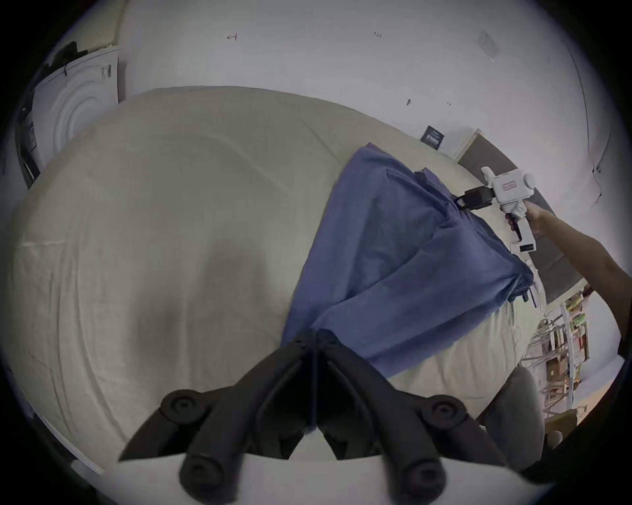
Need depth of pixel column 289, row 97 from the camera. Give it in inches.
=> 23.2 in.
Need depth of pixel column 297, row 110 from the camera. Give it in inches.
=> 17.5 in.
Need depth of pixel column 379, row 133 from the camera. Give it in inches.
=> 22.3 in.
